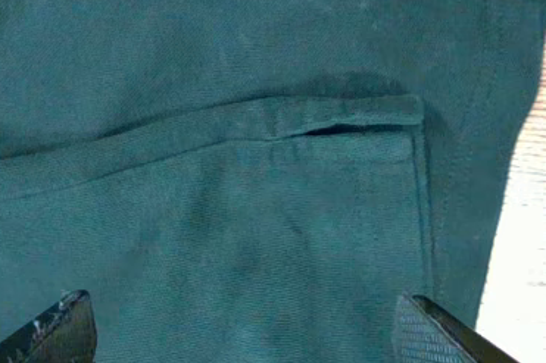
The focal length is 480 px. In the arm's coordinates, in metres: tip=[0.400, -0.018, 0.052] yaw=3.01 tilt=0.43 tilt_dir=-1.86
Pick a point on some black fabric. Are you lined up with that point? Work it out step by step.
Black fabric: at (164, 88)
Going straight down, the gripper lands at: (242, 246)
Error right in the picture ≈ -0.027 m
Error up in the picture ≈ 0.052 m
Picture right, in the arm's axes = (cos(yaw), sin(yaw)) = (cos(3.01), sin(3.01)) = (-0.991, 0.131)
Picture up, in the arm's axes = (-sin(yaw), cos(yaw)) = (-0.131, -0.991)
Move = error right × picture right + error up × picture up = -0.027 × (-0.991, 0.131) + 0.052 × (-0.131, -0.991) = (0.020, -0.055) m
New position = tip + move = (0.400, -0.018) + (0.020, -0.055) = (0.420, -0.073) m
Length of the move = √(0.020² + (-0.055)²) = 0.059 m
Lined up (within 0.02 m)? 0.059 ≥ 0.02, so no
